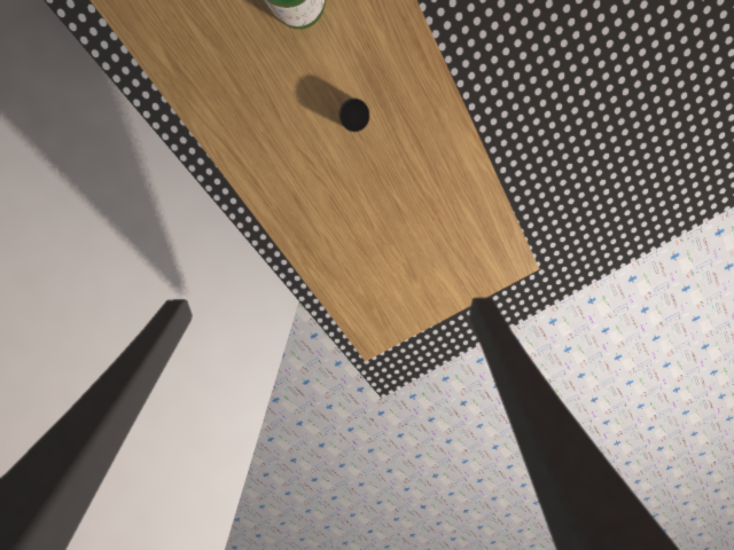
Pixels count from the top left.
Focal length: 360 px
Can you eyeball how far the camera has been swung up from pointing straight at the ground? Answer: about 23 degrees
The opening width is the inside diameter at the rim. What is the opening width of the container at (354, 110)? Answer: about 1.3 in
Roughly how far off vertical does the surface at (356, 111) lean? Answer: about 90 degrees
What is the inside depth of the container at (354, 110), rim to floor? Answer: about 0.9 in
